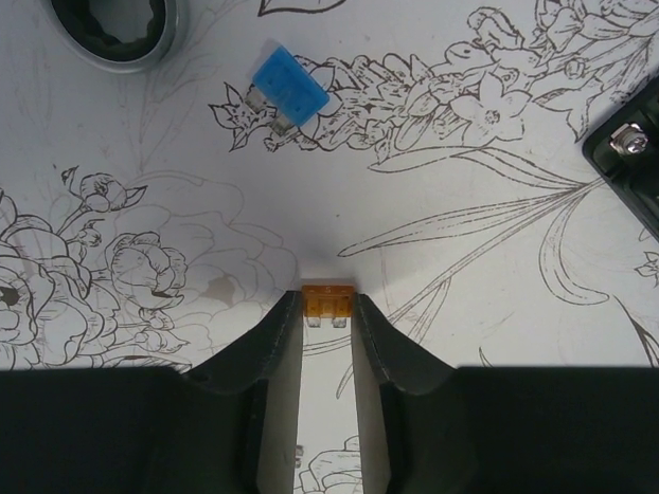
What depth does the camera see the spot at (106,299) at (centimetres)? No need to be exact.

15 cm

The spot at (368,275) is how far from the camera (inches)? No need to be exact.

6 in

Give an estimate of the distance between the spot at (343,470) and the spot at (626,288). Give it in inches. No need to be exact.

6 in

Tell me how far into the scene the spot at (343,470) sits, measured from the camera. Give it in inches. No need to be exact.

8 in

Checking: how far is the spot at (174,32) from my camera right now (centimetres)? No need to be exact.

10 cm

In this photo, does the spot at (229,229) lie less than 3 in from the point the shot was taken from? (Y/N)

N

